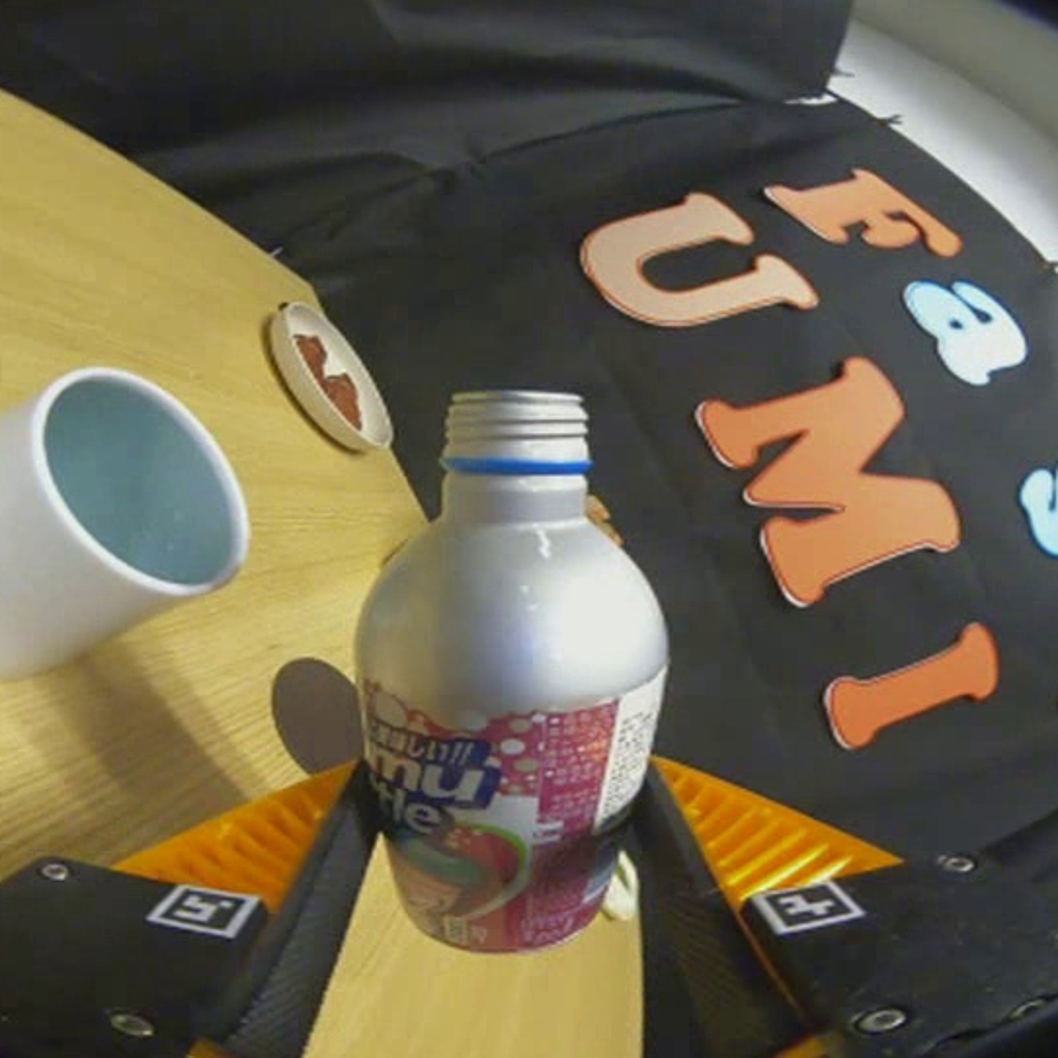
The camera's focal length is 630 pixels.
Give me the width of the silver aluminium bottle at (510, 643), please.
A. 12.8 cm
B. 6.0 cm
B. 6.0 cm
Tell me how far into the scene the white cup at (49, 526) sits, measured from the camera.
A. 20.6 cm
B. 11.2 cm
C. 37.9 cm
B. 11.2 cm
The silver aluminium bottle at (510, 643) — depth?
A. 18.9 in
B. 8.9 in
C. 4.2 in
C. 4.2 in
